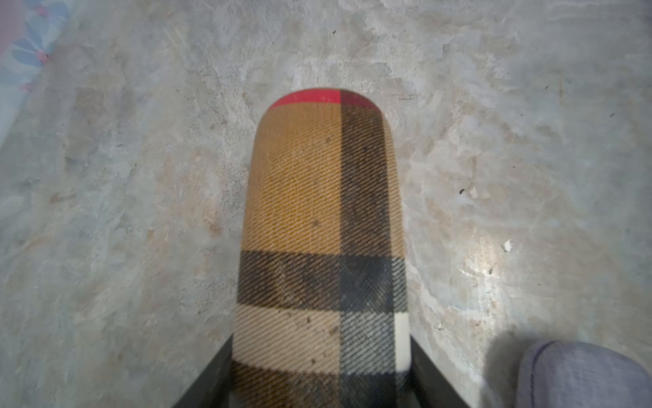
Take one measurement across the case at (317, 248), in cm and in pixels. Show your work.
Actual size ≈ 5.8 cm
Endpoints: (241, 248), (403, 248)
Size in the image = 403 - 241 = 162 px
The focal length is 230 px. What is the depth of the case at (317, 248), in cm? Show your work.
Depth = focal length × actual size / size in the image = 230 × 5.8 / 162 = 8.2 cm
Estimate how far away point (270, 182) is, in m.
0.085
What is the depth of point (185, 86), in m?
0.252
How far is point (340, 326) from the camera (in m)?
0.071
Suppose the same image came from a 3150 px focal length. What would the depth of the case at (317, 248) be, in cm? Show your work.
Depth = focal length × actual size / size in the image = 3150 × 5.8 / 162 = 112.8 cm
